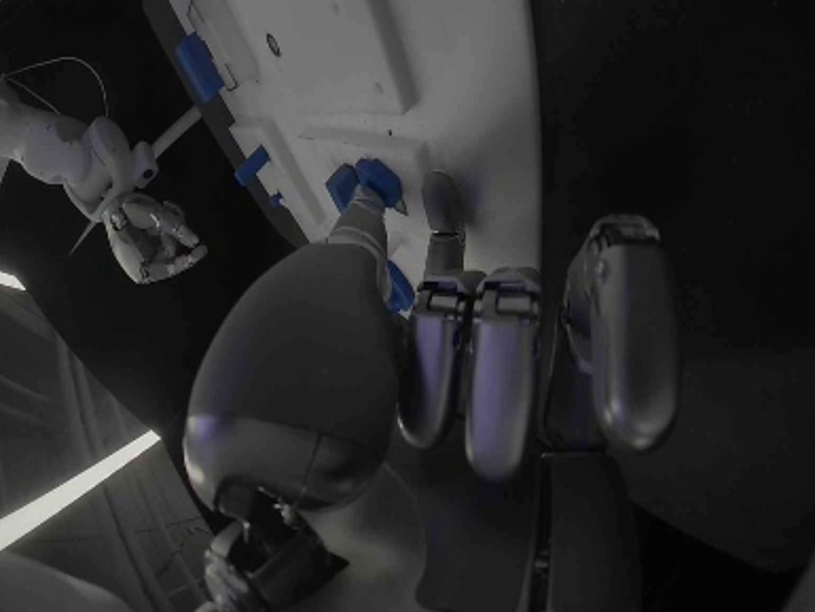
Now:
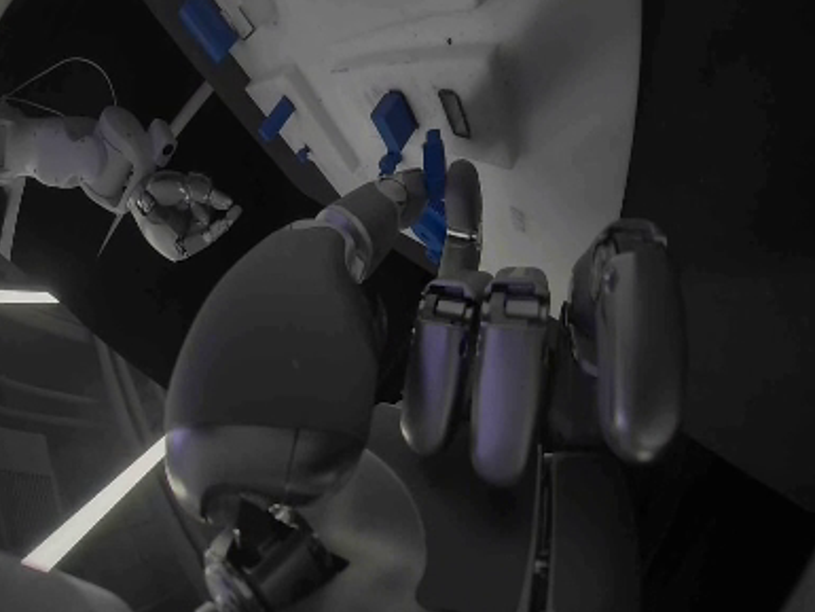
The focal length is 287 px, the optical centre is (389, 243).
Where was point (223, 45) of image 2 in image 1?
[212, 87]
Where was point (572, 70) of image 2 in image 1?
[485, 170]
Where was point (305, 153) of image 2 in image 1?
[278, 199]
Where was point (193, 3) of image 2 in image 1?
[189, 43]
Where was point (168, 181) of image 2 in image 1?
[141, 205]
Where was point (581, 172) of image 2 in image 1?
[499, 255]
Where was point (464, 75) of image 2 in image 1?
[398, 164]
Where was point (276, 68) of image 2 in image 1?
[256, 118]
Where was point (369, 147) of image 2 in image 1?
[330, 206]
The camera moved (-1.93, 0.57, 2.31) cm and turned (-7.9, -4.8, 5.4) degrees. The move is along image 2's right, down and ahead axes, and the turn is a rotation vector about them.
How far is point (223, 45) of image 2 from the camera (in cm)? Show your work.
Same point in image 1: (212, 87)
Lens distortion: too large to triangulate
Estimated depth ~ 22.9 cm
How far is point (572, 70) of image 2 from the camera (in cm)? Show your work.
Same point in image 1: (485, 170)
Lens distortion: too large to triangulate
Estimated depth ~ 8.2 cm
